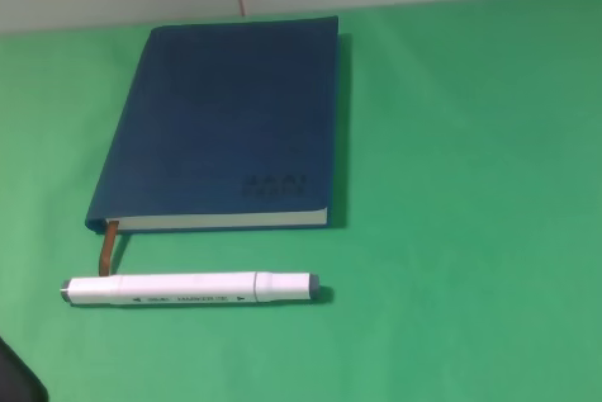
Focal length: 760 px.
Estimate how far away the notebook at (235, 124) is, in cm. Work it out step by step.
Actual span: about 15.8 cm
Endpoints: (116, 128), (334, 121)
Apparent span = sqrt((334 - 116)^2 + (128 - 121)^2) = 218 px
Depth = focal length * actual span / apparent span = 760 * 15.8 / 218 = 55.1 cm
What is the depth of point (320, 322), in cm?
44.3
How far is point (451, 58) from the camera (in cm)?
60.9
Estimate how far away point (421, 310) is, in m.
0.44
